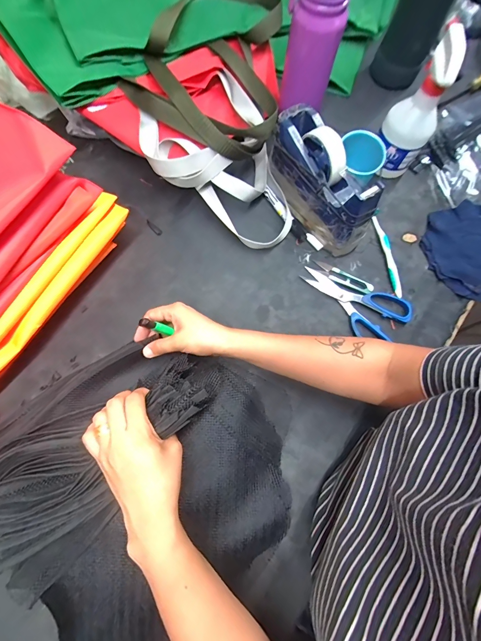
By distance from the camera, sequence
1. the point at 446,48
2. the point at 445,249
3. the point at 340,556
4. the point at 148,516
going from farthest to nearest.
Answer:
1. the point at 445,249
2. the point at 446,48
3. the point at 148,516
4. the point at 340,556

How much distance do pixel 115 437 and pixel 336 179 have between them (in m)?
0.435

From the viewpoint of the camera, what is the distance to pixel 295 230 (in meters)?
0.491

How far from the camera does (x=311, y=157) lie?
42.7 centimetres

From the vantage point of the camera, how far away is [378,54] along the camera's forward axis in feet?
1.967

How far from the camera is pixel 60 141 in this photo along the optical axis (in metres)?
0.330

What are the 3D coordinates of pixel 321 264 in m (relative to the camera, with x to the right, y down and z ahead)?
(0.134, -0.093, 0.487)

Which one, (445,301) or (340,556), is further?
(445,301)

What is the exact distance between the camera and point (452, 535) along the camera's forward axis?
0.170 metres

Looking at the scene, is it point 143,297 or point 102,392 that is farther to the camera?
point 143,297

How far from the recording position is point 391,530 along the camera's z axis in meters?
0.224

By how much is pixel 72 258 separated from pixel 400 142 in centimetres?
53.3

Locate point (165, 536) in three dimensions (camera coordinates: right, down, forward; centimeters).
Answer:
(-6.7, 19.3, 26.1)

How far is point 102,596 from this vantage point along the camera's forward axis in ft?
1.066

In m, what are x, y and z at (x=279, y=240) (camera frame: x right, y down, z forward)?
(0.063, -0.131, 0.478)

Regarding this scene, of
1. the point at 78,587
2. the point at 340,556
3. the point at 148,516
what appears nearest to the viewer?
the point at 340,556

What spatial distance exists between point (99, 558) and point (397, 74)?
0.949 metres

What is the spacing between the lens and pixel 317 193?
433 millimetres

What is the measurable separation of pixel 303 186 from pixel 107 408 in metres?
0.406

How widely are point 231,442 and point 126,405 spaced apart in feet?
0.476

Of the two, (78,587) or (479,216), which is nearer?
(78,587)

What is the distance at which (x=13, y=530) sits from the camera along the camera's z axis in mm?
318

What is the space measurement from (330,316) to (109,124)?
459 millimetres
